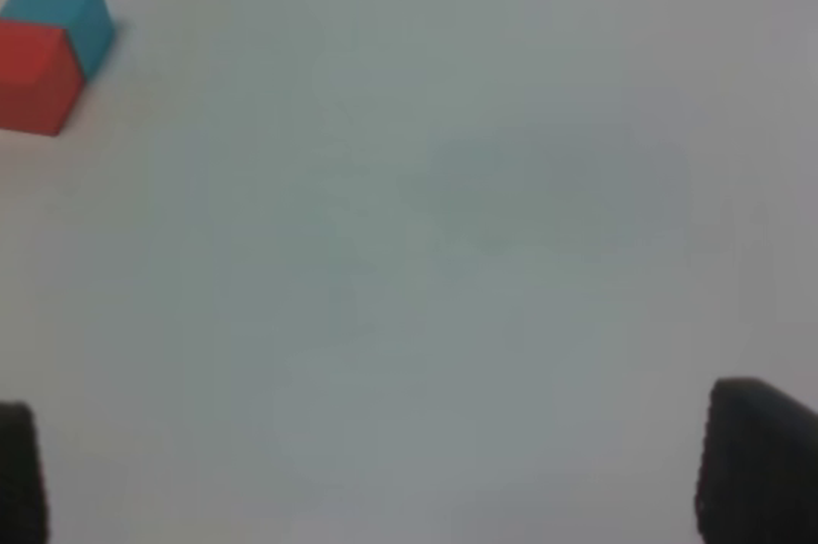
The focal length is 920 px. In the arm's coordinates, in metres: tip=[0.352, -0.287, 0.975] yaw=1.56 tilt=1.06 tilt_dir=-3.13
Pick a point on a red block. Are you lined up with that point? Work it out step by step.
Red block: pixel (20, 75)
Where the gripper would land if lowered straight down: below the picture
Gap right in the picture ≈ -0.158 m
Gap up in the picture ≈ 0.278 m
Picture right, in the arm's axes = (cos(yaw), sin(yaw)) = (cos(1.56), sin(1.56)) = (0.011, 1.000)
Picture up, in the arm's axes = (-sin(yaw), cos(yaw)) = (-1.000, 0.011)
Move = gap right × picture right + gap up × picture up = -0.158 × (0.011, 1.000) + 0.278 × (-1.000, 0.011) = (-0.280, -0.155) m
Target = tip + move = (0.352, -0.287) + (-0.280, -0.155) = (0.072, -0.442) m
Length of the move = √((-0.280)² + (-0.155)²) = 0.320 m
Lined up (within 0.02 m)? 0.320 ≥ 0.02, so no
